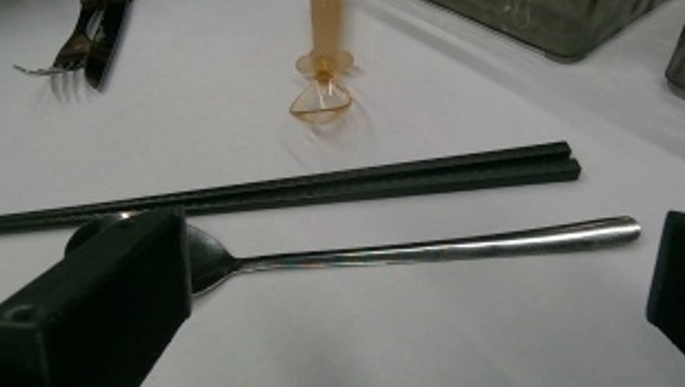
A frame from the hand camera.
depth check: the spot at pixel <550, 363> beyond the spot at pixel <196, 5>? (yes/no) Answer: No
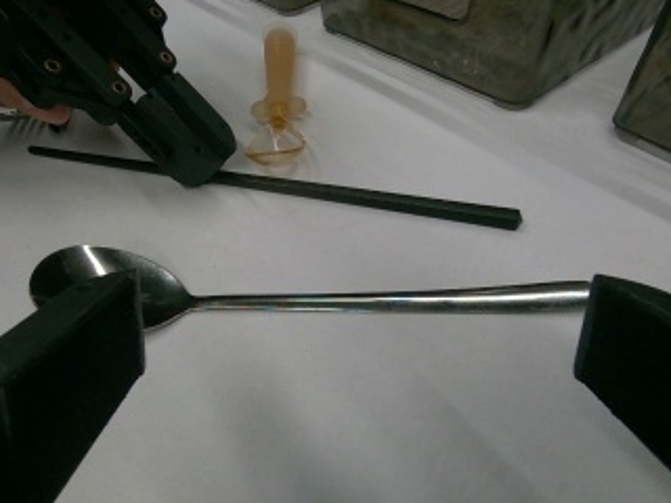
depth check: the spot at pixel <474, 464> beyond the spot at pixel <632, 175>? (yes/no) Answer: No
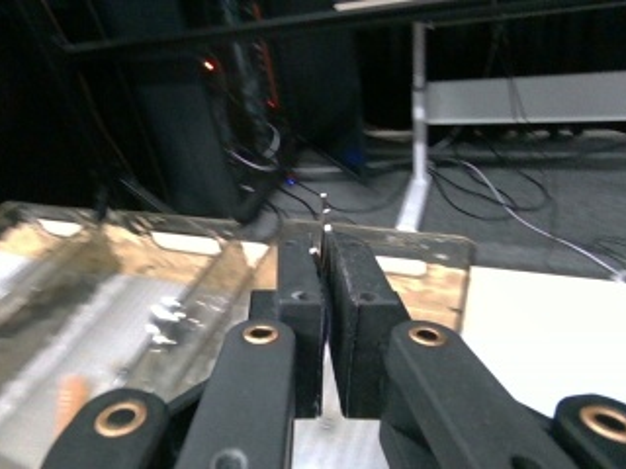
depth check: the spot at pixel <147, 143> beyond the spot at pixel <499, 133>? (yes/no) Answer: No
